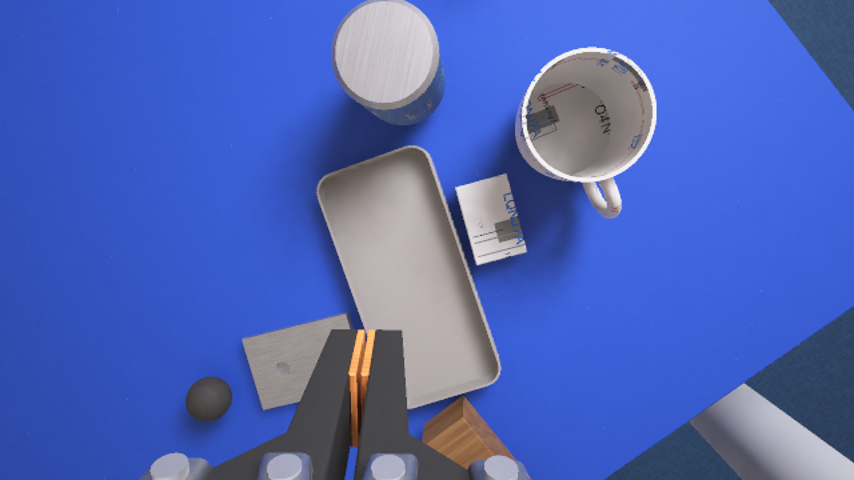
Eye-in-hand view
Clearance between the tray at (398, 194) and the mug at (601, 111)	2.8 inches
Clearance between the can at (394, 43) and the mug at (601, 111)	2.5 inches
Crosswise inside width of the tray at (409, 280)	3.9 inches
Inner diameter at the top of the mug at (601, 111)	3.3 inches
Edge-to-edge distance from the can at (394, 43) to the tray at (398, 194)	0.7 inches
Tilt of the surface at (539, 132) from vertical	90°
